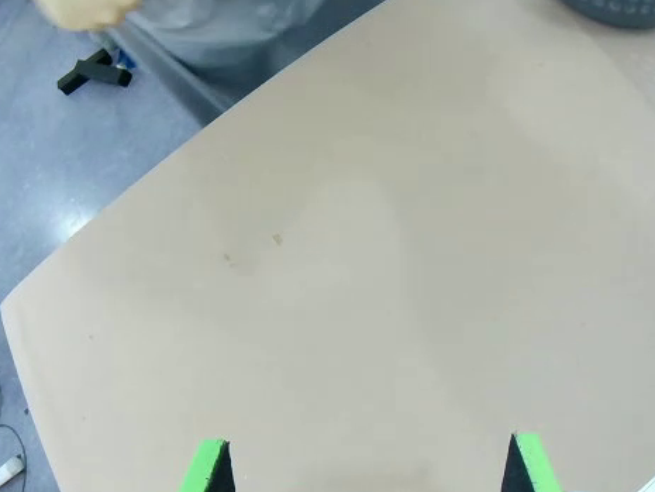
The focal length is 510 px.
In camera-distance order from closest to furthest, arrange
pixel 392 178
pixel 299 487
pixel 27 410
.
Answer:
pixel 299 487
pixel 392 178
pixel 27 410

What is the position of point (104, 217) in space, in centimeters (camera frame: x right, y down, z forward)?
(-27.5, -3.8, 59.1)

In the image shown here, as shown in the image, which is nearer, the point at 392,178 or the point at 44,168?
the point at 392,178

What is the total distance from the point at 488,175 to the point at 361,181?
0.420 ft

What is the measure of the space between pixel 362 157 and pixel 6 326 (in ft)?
1.66

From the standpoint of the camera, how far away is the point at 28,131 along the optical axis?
6.742ft

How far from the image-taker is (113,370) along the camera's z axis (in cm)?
51.6

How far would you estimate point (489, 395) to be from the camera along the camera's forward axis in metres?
0.41

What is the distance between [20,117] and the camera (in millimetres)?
2123

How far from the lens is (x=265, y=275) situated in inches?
19.96

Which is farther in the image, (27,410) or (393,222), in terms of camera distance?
(27,410)

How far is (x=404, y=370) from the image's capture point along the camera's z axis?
0.44 m

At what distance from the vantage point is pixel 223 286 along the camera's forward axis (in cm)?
51.5

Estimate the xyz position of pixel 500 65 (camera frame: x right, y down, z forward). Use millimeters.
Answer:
(194, -201, 522)

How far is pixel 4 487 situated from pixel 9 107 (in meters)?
1.83

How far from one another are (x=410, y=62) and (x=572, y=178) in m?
0.22

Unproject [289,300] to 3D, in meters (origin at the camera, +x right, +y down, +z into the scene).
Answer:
(-0.037, 0.053, 0.491)

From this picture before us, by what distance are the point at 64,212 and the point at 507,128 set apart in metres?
1.78

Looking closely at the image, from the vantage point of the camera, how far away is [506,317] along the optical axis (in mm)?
434

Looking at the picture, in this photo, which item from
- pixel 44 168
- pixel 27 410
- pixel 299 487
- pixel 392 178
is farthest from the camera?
pixel 44 168

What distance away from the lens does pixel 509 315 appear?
17.08 inches

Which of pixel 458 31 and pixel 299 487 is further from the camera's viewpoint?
pixel 458 31

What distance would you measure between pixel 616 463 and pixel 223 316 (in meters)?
0.40
